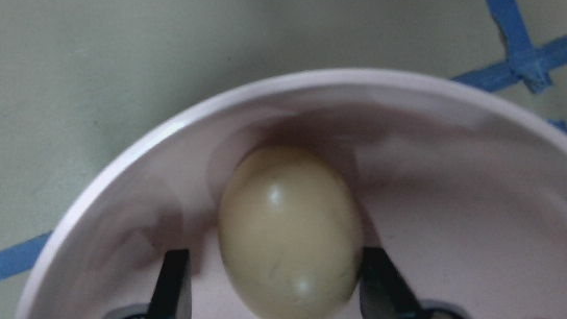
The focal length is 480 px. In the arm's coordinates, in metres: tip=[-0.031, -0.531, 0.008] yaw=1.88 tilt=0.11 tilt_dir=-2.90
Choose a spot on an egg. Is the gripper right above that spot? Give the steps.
Egg: pixel (291, 237)
Where the gripper would land: (273, 277)
Error right in the image ≈ 0.004 m
Error up in the image ≈ 0.019 m
Image right, in the arm's axes = (cos(yaw), sin(yaw)) = (cos(1.88), sin(1.88)) = (-0.304, 0.953)
Image up, in the arm's axes = (-sin(yaw), cos(yaw)) = (-0.953, -0.304)
Move = error right × image right + error up × image up = 0.004 × (-0.304, 0.953) + 0.019 × (-0.953, -0.304) = (-0.019, -0.002) m
Target = tip + move = (-0.031, -0.531) + (-0.019, -0.002) = (-0.050, -0.533) m
Length of the move = √((-0.019)² + (-0.002)²) = 0.019 m
Lined up (within 0.02 m)? 0.019 < 0.02, so yes
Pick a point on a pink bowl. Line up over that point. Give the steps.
Pink bowl: pixel (463, 166)
Where the gripper would land: (273, 277)
Error right in the image ≈ 0.064 m
Error up in the image ≈ 0.035 m
Image right, in the arm's axes = (cos(yaw), sin(yaw)) = (cos(1.88), sin(1.88)) = (-0.304, 0.953)
Image up, in the arm's axes = (-sin(yaw), cos(yaw)) = (-0.953, -0.304)
Move = error right × image right + error up × image up = 0.064 × (-0.304, 0.953) + 0.035 × (-0.953, -0.304) = (-0.053, 0.050) m
Target = tip + move = (-0.031, -0.531) + (-0.053, 0.050) = (-0.084, -0.481) m
Length of the move = √((-0.053)² + 0.050²) = 0.073 m
Already lined up (within 0.02 m)? 0.073 ≥ 0.02, so no
